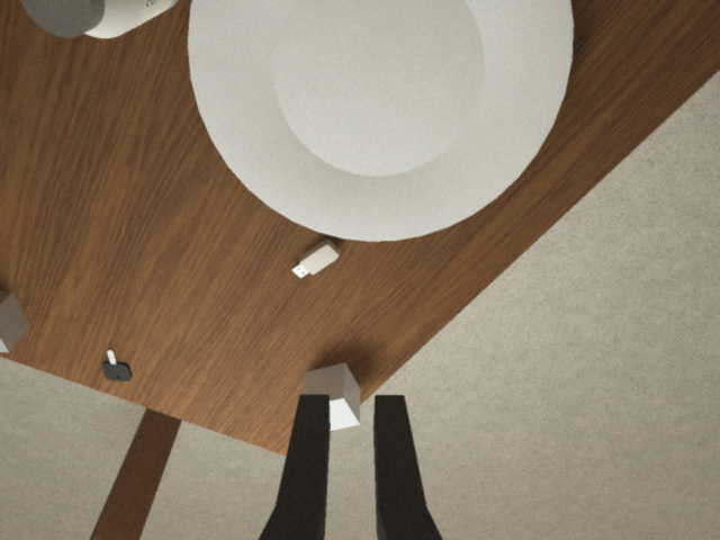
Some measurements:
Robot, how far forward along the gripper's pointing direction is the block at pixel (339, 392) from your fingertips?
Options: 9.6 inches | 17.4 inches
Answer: 9.6 inches
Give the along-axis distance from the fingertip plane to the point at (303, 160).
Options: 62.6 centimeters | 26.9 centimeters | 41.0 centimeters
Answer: 26.9 centimeters
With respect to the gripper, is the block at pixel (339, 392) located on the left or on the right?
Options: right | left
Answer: left
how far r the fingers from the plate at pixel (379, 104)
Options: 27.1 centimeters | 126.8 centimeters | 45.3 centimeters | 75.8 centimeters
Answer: 27.1 centimeters
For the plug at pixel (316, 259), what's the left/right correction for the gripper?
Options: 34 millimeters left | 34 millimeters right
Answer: 34 millimeters left
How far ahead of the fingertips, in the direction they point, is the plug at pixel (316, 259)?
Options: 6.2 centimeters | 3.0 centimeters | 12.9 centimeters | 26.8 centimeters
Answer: 26.8 centimeters
